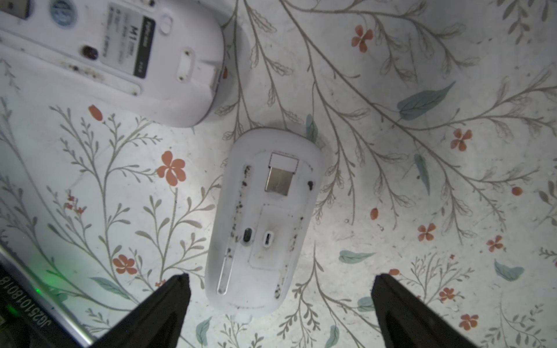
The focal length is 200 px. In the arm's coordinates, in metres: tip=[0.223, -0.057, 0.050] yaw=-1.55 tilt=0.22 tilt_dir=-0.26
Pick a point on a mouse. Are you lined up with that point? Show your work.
Mouse: at (275, 164)
Spot straight below the gripper: (276, 256)
Gap right in the image ~ 0.000 m
Gap up in the image ~ 0.051 m
Image right, in the arm's axes = (cos(yaw), sin(yaw)) = (cos(-1.55), sin(-1.55)) = (0.021, -1.000)
Image up, in the arm's axes = (-sin(yaw), cos(yaw)) = (1.000, 0.021)
Move = gap right * image right + gap up * image up = 0.000 * (0.021, -1.000) + 0.051 * (1.000, 0.021) = (0.051, 0.001) m
New position = tip + move = (0.223, -0.057) + (0.051, 0.001) = (0.274, -0.056) m
Distance to move = sqrt(0.051**2 + 0.001**2) = 0.051 m
Lined up (within 0.02 m)? 0.051 >= 0.02, so no
